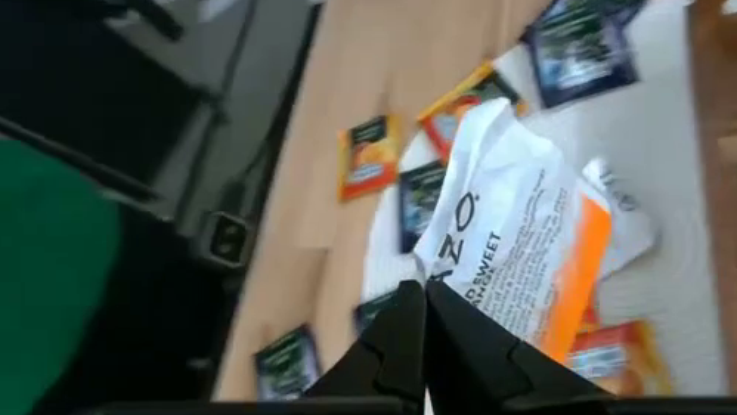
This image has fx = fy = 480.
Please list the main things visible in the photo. Sachets, gripper fingers, wooden surface, white surface, green object
The surface at [297, 223] vs the surface at [482, 375]: is the first one farther from the camera? Yep
How distant is the white-and-orange tea sachet at [516, 248] from the surface at [271, 290]? 356 mm
closer one? the surface at [731, 268] / the surface at [271, 290] The surface at [731, 268]
Pick the nearer of the white-and-orange tea sachet at [516, 248] and the surface at [424, 139]. The white-and-orange tea sachet at [516, 248]
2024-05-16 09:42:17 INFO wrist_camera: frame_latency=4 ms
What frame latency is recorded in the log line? 4 ms
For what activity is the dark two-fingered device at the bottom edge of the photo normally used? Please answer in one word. Gripping
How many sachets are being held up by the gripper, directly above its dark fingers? One sachet
